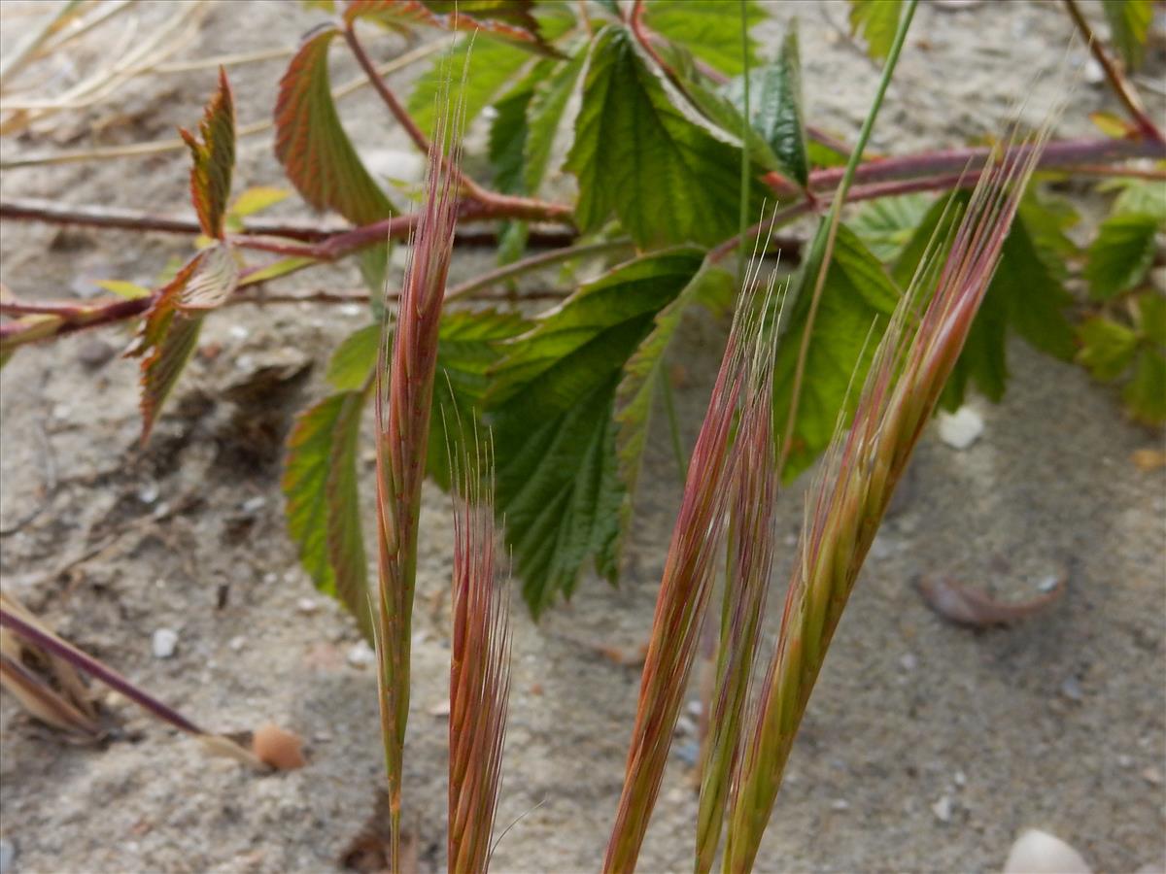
depth of the green leaflet at (573, 423)
Answer:
approx. 0.196 meters
Length of the young reddish leaf at (327, 501) (longest side)?
Answer:
approx. 0.030 meters
